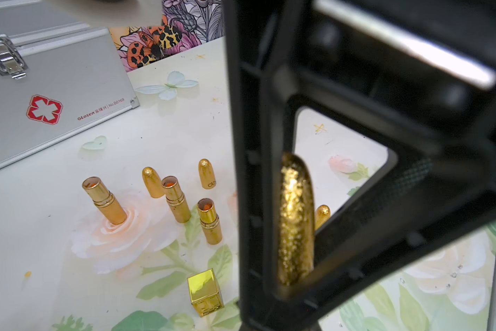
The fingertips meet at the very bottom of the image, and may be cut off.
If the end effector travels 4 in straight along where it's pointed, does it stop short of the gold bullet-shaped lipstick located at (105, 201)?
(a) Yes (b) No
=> (a) Yes
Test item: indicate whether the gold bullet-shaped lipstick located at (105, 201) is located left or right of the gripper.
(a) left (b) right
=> (a) left
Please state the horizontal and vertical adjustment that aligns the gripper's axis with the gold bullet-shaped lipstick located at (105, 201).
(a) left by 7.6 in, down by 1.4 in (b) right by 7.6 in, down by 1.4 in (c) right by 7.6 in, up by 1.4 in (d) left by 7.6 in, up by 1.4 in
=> (a) left by 7.6 in, down by 1.4 in
